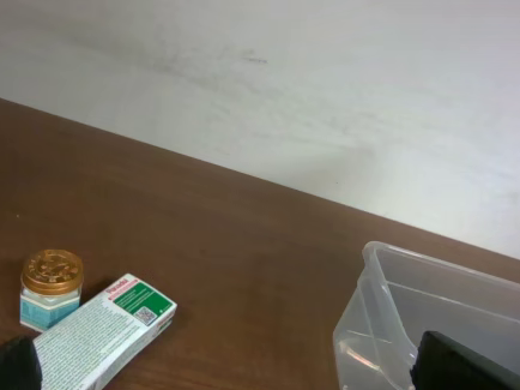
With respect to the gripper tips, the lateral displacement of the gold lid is 12.2 cm left.
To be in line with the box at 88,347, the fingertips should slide 9.1 cm left.
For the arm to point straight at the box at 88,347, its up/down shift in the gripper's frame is 11.2 cm down.
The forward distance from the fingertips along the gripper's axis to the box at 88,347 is 11.5 cm.
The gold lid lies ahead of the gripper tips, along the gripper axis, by 15.1 cm.
